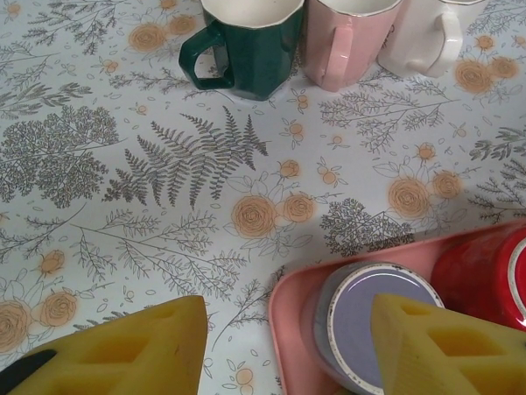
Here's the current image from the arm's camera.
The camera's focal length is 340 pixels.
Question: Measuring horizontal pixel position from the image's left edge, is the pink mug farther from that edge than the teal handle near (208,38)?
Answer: yes

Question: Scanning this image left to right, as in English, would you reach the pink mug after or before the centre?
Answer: after

